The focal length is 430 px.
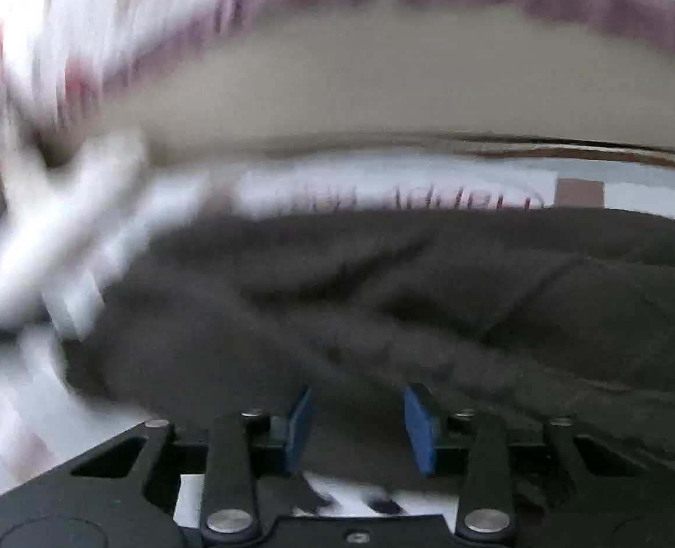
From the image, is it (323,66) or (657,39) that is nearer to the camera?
(657,39)

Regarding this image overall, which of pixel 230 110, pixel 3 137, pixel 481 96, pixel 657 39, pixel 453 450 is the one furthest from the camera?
pixel 3 137

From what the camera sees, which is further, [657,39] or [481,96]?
[481,96]

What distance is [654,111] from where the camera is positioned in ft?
0.991

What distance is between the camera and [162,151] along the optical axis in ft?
2.182

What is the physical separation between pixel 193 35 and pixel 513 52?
37.0cm

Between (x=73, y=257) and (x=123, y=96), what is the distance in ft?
0.882

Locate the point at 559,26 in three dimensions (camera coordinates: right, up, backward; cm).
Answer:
(18.5, 21.5, -29.6)

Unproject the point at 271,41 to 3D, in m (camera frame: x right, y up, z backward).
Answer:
(-0.075, 0.258, -0.435)

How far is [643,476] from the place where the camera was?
0.186 ft

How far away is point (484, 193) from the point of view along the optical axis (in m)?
0.374

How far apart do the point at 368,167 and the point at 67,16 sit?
1.845 feet

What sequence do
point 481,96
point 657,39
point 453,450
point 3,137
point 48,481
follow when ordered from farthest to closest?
point 3,137 → point 481,96 → point 657,39 → point 453,450 → point 48,481

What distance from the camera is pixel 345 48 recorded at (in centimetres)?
40.9

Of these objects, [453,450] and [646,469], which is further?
[453,450]

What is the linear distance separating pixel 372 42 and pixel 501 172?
180 mm

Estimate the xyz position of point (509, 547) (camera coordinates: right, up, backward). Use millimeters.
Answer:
(23, -36, -47)

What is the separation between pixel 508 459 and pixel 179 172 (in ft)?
2.226

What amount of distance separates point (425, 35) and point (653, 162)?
24.9cm

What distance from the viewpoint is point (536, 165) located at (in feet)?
1.248

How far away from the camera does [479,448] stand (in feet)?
0.258

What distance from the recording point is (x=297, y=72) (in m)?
0.455

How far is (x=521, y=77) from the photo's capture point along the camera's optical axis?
35.1cm
